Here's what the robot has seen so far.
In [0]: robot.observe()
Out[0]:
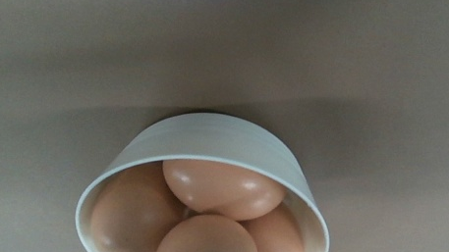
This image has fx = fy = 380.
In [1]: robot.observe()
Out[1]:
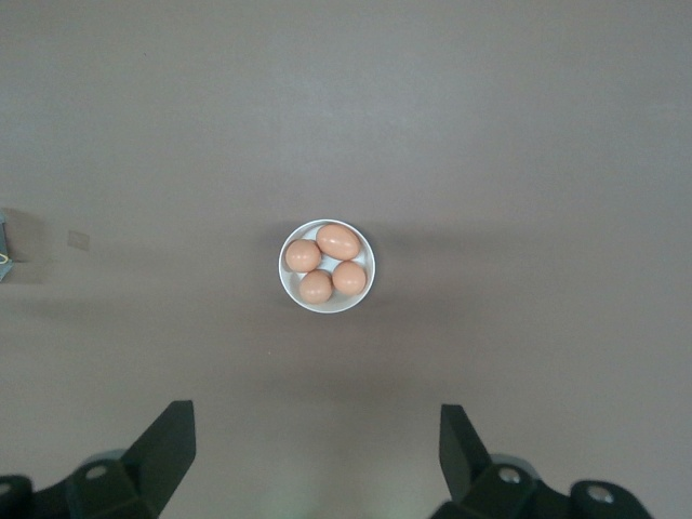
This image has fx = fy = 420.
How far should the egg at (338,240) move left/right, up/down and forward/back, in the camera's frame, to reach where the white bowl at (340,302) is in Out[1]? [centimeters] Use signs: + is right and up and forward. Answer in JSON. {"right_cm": 0.2, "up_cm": -7.7, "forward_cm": 2.6}
